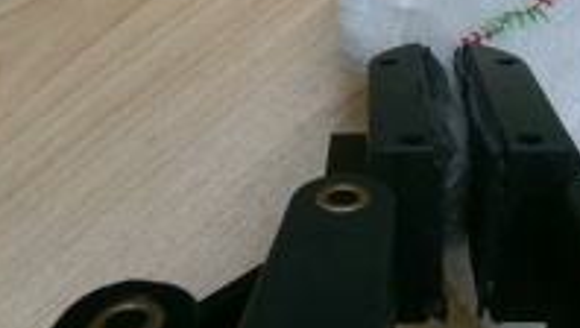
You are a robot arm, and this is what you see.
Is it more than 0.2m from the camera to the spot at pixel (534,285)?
nope
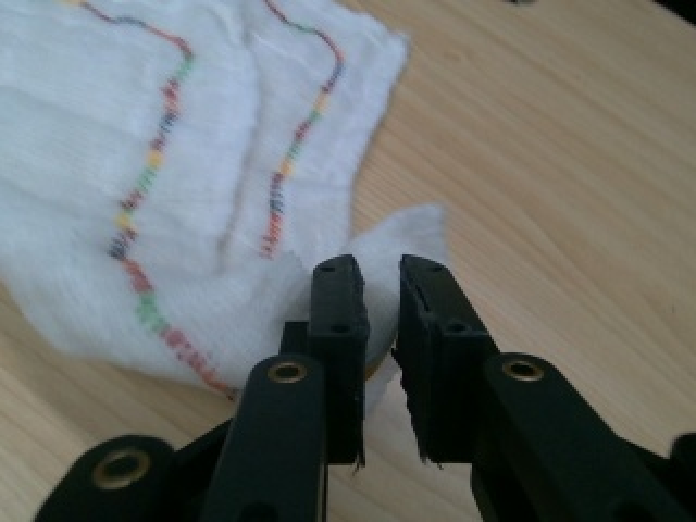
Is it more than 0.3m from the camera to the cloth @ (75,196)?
nope
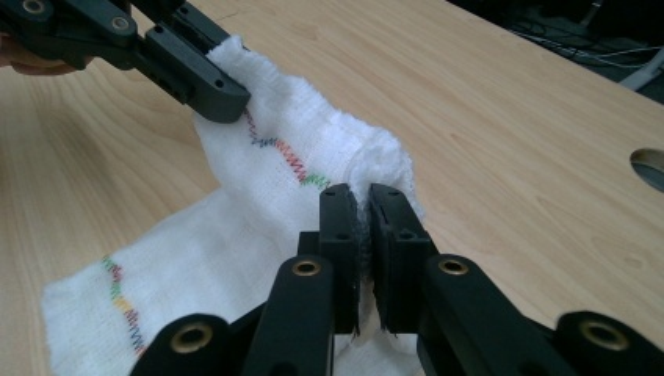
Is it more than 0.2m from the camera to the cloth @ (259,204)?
nope
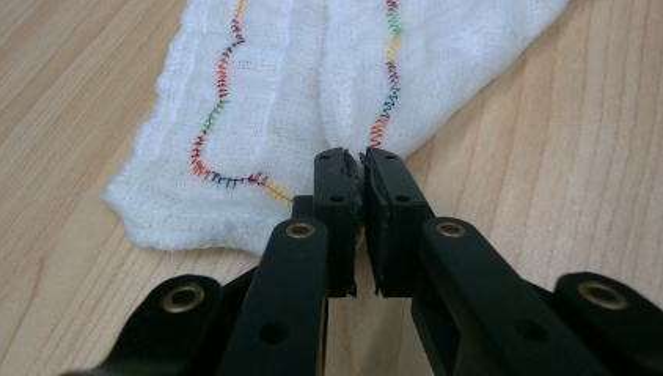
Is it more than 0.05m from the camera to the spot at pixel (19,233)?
yep
